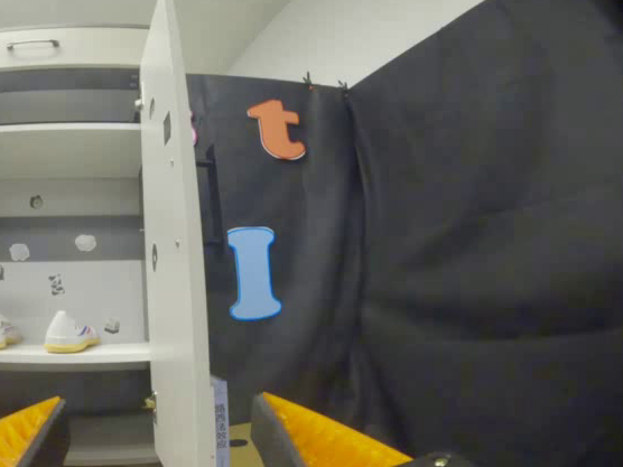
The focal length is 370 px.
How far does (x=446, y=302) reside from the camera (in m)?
1.02

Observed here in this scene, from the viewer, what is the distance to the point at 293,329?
1.10 m

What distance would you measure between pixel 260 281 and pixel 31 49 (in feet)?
3.06

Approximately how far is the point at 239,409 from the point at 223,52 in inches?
106.46

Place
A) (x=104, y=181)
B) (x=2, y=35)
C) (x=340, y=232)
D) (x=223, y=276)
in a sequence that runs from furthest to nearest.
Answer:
(x=340, y=232)
(x=223, y=276)
(x=104, y=181)
(x=2, y=35)

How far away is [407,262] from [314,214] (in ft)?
1.18

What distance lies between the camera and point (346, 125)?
1.39 metres

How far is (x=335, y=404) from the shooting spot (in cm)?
118.4

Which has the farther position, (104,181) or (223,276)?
(223,276)

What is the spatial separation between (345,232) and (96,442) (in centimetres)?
102.5

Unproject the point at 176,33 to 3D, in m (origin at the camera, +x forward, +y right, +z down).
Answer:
(0.380, -0.142, -0.300)

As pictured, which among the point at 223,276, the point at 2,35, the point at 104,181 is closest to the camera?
the point at 2,35

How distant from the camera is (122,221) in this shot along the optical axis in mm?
778

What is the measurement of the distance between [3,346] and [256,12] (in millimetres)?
2651

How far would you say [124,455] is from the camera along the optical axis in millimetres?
397

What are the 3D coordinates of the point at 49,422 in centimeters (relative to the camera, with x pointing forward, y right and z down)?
(8.9, -8.8, 8.2)

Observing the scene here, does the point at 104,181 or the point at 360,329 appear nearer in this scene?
the point at 104,181

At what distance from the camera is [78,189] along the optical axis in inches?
28.65

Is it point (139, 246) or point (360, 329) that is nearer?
point (139, 246)

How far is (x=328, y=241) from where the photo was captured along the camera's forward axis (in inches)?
47.58

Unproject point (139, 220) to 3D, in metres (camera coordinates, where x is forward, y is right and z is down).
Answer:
(0.804, -0.416, -0.041)

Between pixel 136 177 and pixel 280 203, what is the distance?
0.49m

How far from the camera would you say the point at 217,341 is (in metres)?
0.98
